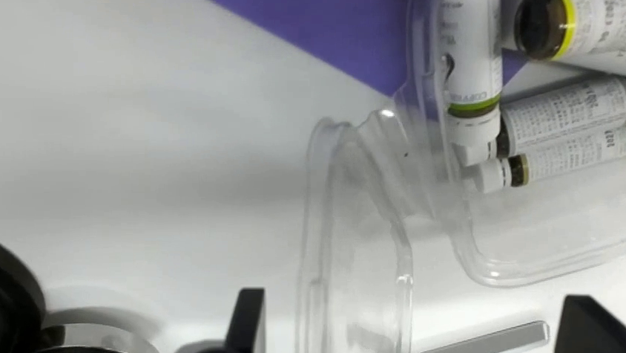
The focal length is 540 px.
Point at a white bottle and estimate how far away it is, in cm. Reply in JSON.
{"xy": [470, 41], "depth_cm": 20.3}
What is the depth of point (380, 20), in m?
0.22
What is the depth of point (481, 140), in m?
0.24
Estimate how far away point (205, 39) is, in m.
0.22
